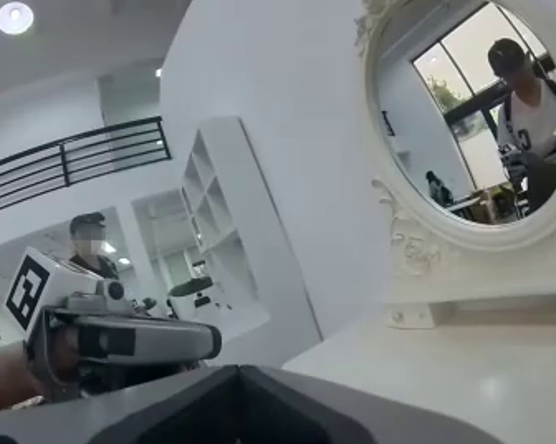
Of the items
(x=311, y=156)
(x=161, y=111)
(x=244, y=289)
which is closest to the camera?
(x=311, y=156)

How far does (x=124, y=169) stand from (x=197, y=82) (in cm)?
176.1

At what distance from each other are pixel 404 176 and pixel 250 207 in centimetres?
81.0

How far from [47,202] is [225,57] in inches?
111.64

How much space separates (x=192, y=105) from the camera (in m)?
2.119

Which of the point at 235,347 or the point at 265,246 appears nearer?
the point at 235,347

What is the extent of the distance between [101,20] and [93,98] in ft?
4.493

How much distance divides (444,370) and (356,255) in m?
0.580

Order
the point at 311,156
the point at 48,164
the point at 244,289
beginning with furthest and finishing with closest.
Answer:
the point at 48,164
the point at 244,289
the point at 311,156

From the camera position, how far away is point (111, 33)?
3137mm

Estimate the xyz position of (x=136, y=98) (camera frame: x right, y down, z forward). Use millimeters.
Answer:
(-2287, -2104, 3554)

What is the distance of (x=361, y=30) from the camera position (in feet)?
1.963

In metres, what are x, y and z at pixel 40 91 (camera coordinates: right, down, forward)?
(-3.804, -2.259, 2.810)

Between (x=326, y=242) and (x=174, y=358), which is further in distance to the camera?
(x=326, y=242)

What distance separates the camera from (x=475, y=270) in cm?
54.2

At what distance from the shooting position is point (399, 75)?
612 mm

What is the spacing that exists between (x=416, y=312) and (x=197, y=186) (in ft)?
5.178

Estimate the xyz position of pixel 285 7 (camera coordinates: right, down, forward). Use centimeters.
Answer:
(5.4, -85.9, 84.9)

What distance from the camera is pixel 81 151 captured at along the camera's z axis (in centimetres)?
279.6

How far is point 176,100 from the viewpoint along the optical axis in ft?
8.347

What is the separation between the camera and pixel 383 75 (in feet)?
2.119

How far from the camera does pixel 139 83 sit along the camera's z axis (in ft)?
11.898

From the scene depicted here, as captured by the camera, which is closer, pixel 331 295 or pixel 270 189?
pixel 331 295
